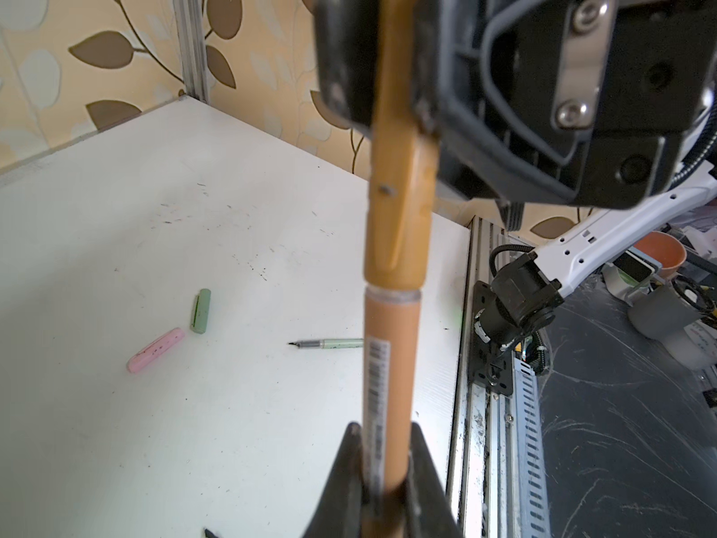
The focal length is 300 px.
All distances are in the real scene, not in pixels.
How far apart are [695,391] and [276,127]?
104.0 cm

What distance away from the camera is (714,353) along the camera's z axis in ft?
1.794

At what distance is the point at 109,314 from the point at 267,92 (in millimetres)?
552

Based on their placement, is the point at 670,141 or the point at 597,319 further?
the point at 597,319

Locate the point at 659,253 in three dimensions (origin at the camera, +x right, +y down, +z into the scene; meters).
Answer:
(0.714, -0.034, 0.649)

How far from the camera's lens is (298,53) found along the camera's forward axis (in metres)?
0.638

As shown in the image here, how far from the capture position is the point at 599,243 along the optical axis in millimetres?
344

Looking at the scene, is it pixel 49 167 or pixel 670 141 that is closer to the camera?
pixel 670 141

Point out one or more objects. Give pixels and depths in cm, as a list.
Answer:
- pink cap (155, 350): 35.8 cm
- green cap (201, 310): 39.7 cm
- brown pen (388, 359): 5.7 cm

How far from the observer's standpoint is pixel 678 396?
1.664ft

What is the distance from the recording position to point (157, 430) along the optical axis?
320 mm

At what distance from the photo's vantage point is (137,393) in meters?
0.336

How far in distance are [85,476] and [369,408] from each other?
0.363m

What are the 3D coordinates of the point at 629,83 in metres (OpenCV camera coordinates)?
(0.082, -0.052, 0.083)

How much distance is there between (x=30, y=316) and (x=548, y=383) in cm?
68.2

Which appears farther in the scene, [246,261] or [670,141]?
[246,261]

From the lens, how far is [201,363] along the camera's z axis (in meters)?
0.368

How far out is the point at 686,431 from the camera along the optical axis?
18.28 inches
